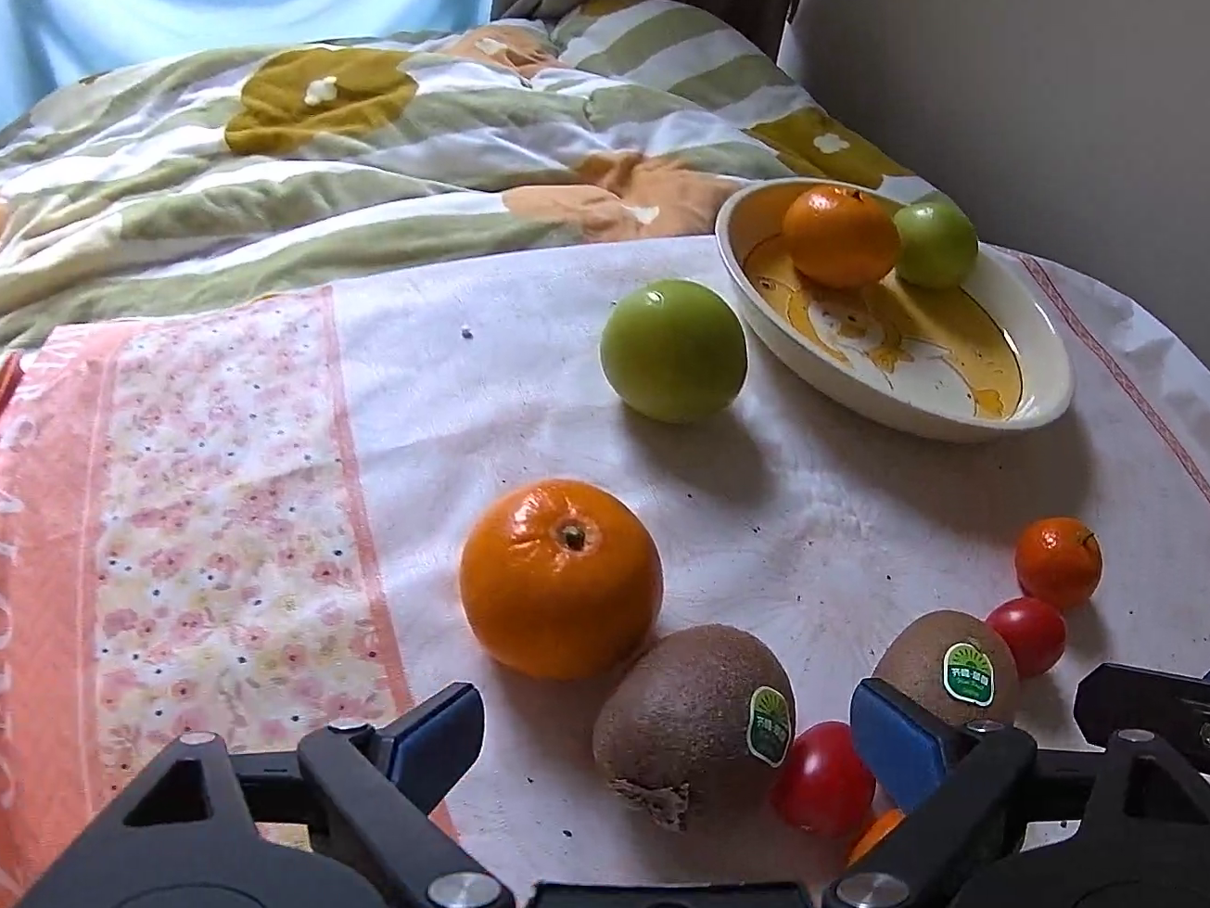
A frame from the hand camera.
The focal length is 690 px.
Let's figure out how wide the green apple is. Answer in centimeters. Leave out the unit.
5.6
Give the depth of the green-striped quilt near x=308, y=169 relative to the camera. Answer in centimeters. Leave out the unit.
61.2
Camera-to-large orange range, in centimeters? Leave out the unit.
18.0
